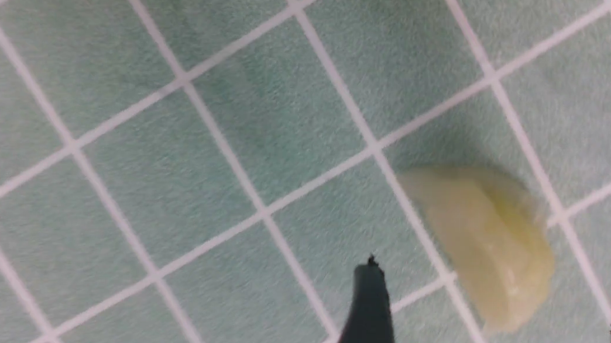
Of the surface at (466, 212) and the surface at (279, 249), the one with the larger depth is the surface at (279, 249).
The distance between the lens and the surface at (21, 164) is 16.4 cm.
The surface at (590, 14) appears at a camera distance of 16.3 cm.
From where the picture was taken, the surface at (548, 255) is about 15.0 cm away.
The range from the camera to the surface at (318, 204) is 16.8 cm.
